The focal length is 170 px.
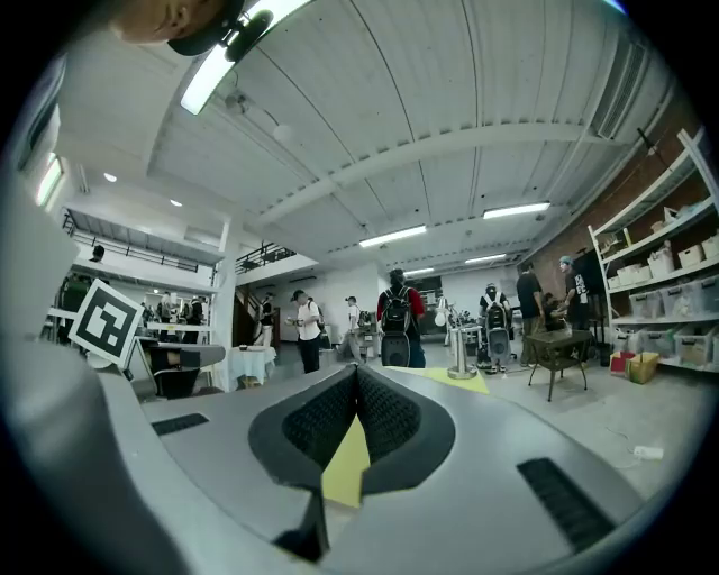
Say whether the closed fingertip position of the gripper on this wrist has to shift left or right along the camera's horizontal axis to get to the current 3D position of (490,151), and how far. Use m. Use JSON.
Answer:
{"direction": "right", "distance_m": 1.653}

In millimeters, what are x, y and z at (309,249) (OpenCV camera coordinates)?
(-1170, -798, 3884)

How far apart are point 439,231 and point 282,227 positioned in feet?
11.098

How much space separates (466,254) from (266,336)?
20.552 feet

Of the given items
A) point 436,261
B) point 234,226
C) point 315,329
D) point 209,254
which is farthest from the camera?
point 436,261

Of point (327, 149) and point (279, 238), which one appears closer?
point (327, 149)

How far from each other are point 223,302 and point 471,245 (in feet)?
18.770

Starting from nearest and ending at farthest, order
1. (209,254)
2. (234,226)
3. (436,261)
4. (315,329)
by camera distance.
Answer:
(209,254) → (234,226) → (315,329) → (436,261)

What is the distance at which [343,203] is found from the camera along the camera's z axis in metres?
2.595

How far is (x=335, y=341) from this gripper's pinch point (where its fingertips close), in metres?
5.573

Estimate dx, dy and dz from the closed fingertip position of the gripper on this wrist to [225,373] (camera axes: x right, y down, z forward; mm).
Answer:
(-1485, 950, 1368)

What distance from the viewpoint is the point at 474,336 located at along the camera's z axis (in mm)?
3812

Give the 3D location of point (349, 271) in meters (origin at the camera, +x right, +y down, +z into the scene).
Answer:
(-0.300, -0.408, 5.545)

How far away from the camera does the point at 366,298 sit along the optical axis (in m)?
5.166

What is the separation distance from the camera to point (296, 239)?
348.9cm

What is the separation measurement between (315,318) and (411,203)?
2590 millimetres

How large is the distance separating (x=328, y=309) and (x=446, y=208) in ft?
14.683

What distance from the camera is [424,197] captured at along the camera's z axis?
247.1cm

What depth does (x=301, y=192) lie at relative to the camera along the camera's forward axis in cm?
219.6

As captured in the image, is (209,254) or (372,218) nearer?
(209,254)

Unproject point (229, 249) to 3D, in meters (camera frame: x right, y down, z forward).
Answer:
(-1.894, -0.495, 2.117)

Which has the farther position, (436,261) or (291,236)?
(436,261)

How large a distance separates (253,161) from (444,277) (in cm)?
610.8

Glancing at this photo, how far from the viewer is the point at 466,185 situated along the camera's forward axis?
2148 millimetres

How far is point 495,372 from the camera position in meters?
2.198

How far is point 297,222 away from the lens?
9.909 ft

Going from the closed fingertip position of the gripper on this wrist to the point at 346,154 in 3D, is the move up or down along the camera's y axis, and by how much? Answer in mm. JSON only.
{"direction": "up", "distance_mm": 1568}
